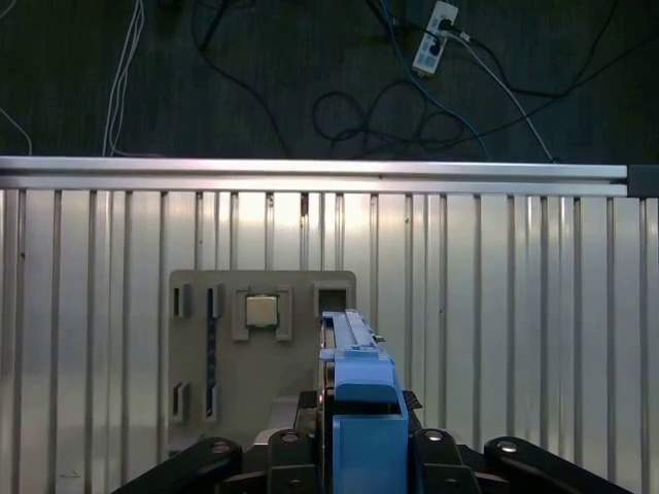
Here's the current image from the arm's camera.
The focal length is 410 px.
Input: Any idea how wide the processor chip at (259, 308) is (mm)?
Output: Just about 33 millimetres.
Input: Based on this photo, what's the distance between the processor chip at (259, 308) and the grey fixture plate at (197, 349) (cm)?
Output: Looks like 8.5 centimetres.
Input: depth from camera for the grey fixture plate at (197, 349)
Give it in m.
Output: Maybe 0.449 metres.
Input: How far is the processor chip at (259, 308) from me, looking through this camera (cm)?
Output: Maybe 44.1 centimetres.
